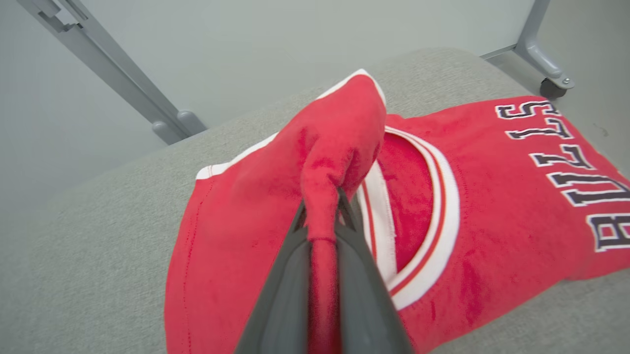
How far is pixel x=164, y=275 from where the picture was taken? Round it.
=> 0.21 meters
What depth does the camera see pixel x=153, y=316 at? Round it.
=> 0.20 meters
From where this photo was taken, how far away is pixel x=454, y=166? Round it.
=> 0.19 meters
